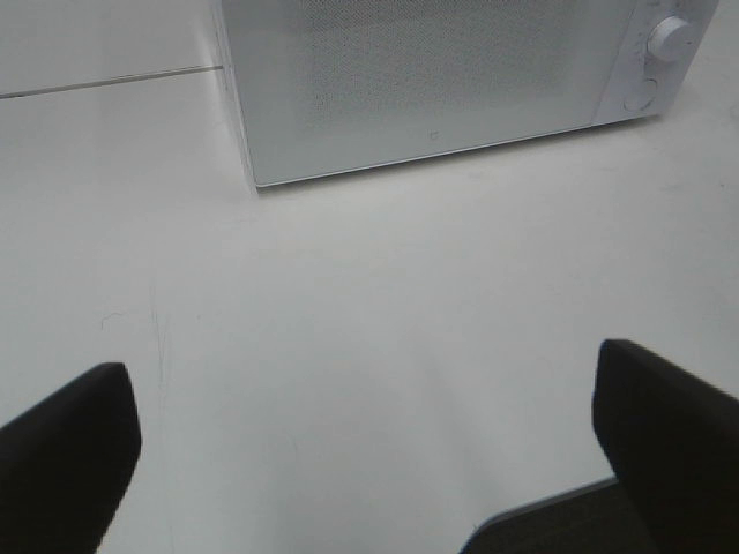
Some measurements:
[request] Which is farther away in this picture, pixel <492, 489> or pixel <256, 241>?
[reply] Pixel <256, 241>, I'd say.
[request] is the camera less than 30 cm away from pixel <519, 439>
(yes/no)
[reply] no
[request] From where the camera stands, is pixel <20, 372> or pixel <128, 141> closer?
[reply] Pixel <20, 372> is nearer.
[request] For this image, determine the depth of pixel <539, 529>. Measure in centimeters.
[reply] About 34.3 cm from the camera.
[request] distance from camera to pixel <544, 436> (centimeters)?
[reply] Around 38.3 cm.
